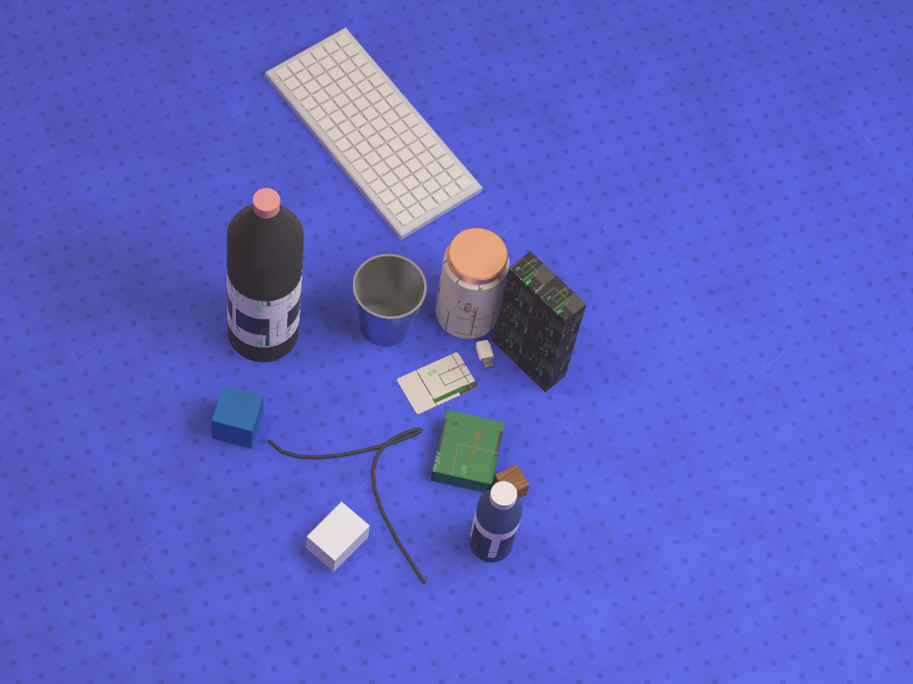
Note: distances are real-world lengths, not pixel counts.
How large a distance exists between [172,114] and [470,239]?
1.565ft

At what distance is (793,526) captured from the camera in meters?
2.687

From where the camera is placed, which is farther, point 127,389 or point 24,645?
point 127,389

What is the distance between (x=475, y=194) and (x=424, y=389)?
0.287 meters

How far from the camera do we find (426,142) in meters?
2.877

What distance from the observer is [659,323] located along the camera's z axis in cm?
280.2

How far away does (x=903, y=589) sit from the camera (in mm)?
2662

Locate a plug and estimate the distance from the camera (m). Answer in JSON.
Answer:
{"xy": [485, 353], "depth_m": 2.749}

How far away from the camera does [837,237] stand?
2.885m

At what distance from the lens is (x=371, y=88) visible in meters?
2.908

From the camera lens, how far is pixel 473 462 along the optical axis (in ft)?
8.721

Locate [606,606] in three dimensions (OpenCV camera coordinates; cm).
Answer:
(17.6, 31.2, 261.7)

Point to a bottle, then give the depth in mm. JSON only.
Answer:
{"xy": [264, 278], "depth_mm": 2542}

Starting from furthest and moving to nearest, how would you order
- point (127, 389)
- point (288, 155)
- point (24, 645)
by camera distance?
point (288, 155) > point (127, 389) > point (24, 645)

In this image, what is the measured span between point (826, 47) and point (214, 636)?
117.4 centimetres

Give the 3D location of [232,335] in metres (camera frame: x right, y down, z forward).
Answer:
(-0.272, -0.008, 2.707)

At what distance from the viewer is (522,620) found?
2.600 metres

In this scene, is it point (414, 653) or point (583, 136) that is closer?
point (414, 653)

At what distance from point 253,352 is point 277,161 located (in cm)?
29.1
